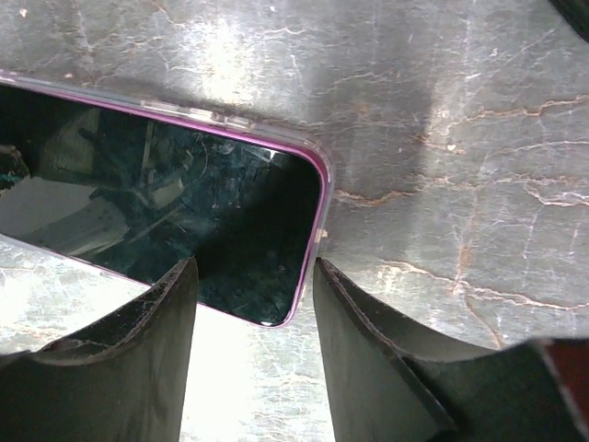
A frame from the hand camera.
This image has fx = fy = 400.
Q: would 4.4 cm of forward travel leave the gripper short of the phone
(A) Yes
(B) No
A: (B) No
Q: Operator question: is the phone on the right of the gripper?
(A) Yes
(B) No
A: (B) No
